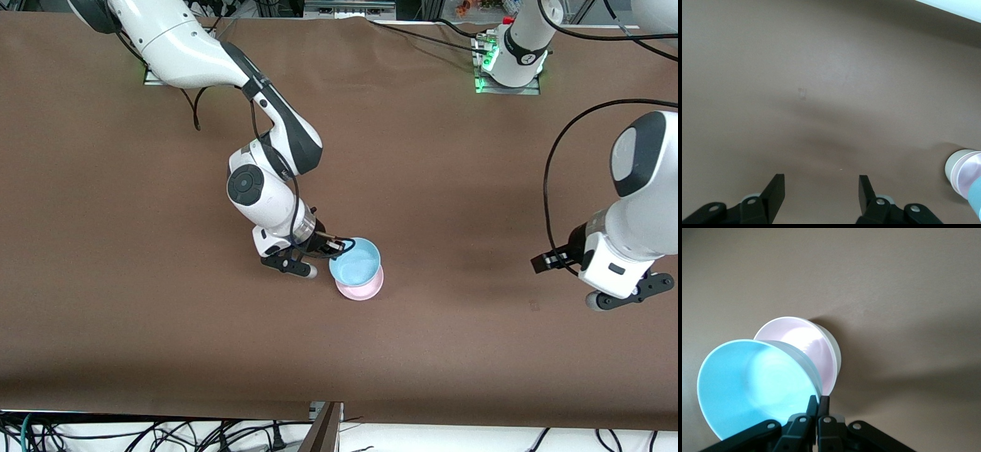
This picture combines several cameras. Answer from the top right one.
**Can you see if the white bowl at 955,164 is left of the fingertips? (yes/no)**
No

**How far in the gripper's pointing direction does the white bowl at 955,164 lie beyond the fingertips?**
Around 10.4 inches forward.

